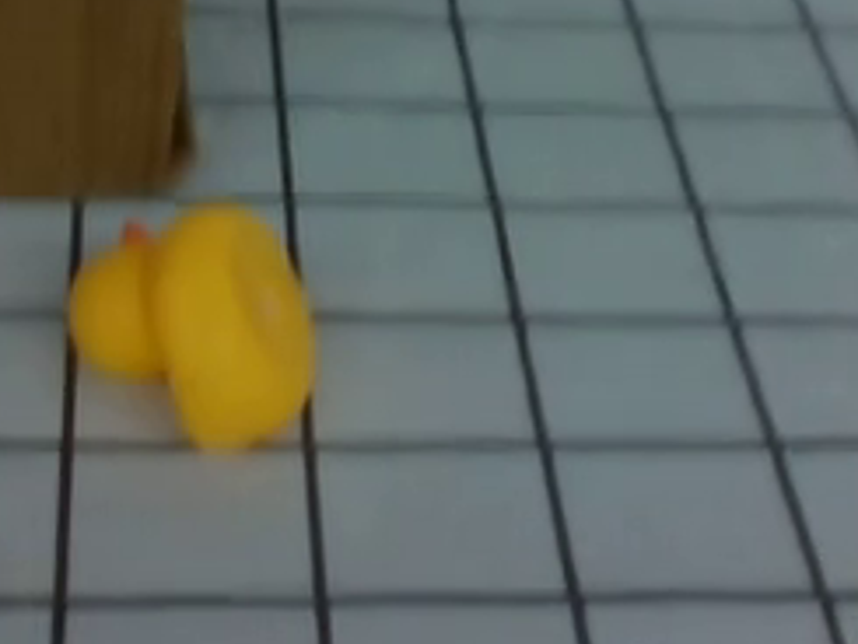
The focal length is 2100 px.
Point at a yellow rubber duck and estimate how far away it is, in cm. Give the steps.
Location: (201, 306)
Opposite edges: (124, 243), (295, 414)
Size in pixels = √((295 − 124)² + (414 − 243)²) = 242 px
Real size ≈ 4.7 cm
Depth = focal length × real size / size in pixels = 2100 × 4.7 / 242 = 40.8 cm
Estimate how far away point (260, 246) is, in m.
0.415
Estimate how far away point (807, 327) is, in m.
0.460
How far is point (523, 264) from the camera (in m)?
0.466
